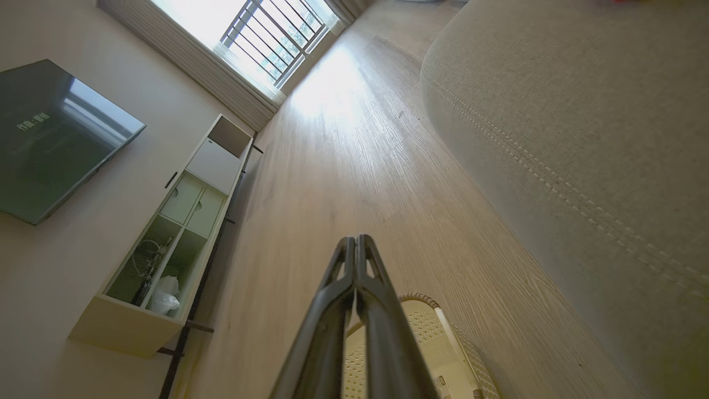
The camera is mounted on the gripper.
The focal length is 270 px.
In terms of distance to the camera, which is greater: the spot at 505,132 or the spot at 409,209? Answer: spot at 409,209
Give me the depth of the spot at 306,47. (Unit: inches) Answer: 128.9
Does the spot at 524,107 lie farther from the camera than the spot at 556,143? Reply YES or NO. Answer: YES
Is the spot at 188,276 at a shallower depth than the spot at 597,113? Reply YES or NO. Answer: NO
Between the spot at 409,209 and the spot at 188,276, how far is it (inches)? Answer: 50.2
